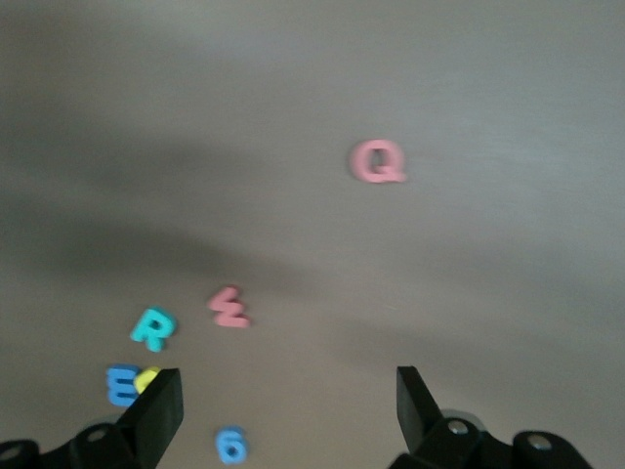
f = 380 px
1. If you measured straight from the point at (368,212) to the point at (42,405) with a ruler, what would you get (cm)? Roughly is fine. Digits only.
34
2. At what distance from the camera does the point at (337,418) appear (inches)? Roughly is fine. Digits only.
13
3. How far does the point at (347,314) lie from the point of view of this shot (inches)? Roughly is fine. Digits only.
12
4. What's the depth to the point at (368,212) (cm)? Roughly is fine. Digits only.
29
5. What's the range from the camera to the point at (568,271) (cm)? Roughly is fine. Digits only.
30
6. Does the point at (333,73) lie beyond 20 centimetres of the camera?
Yes.
